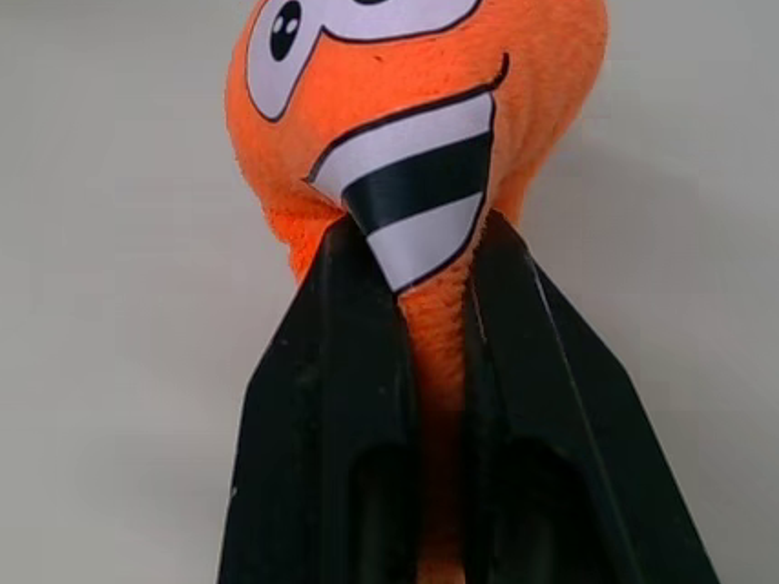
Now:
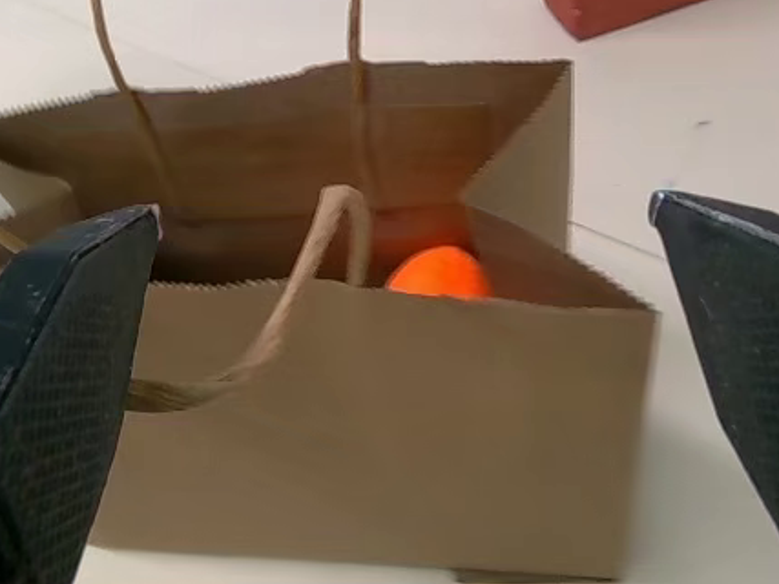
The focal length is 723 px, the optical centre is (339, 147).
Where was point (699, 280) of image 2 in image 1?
on the gripper
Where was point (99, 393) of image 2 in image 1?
on the gripper
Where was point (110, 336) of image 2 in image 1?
on the gripper
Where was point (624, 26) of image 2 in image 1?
out of view
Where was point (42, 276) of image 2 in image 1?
on the gripper
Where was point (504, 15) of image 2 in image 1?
out of view
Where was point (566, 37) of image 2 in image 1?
out of view
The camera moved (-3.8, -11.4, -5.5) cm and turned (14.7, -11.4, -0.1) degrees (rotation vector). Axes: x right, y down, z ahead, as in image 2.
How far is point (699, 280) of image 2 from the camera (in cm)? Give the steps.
In image 1: it moves with the camera, so can't triangulate
Estimated depth ≈ 9.1 cm
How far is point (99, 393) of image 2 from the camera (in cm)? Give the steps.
In image 1: it moves with the camera, so can't triangulate
Estimated depth ≈ 8.0 cm
